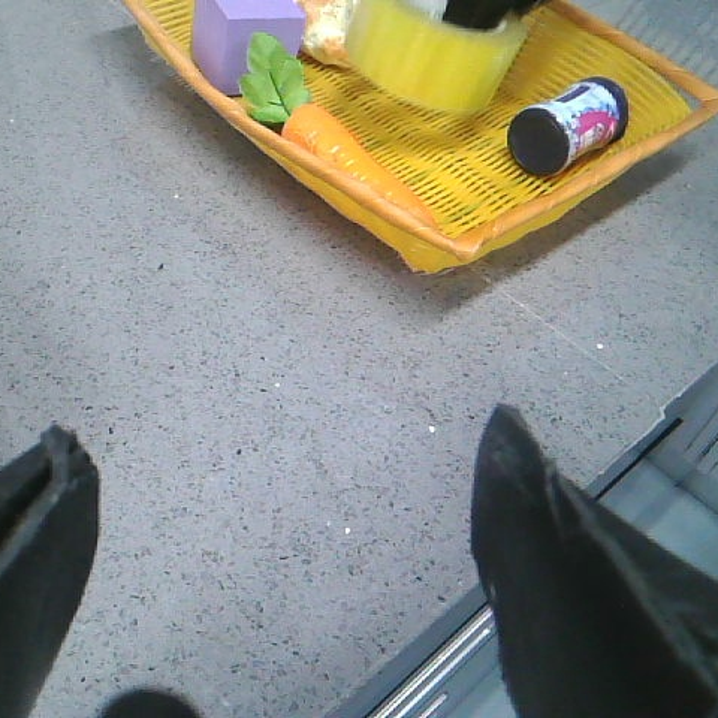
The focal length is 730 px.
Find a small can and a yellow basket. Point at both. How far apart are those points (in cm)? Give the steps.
Small can: at (555, 130), depth ≈ 47.5 cm
Yellow basket: at (452, 157), depth ≈ 51.5 cm
Offset across the image ≈ 5.9 cm
Depth offset = 51.5 − 47.5 = 4.0 cm
Straight-line distance = √(offset across the image² + depth offset²) = √(5.9² + 4.0²) = 7.1 cm
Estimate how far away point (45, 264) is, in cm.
42.5
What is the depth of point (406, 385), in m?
0.38
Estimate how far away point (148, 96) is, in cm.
55.8
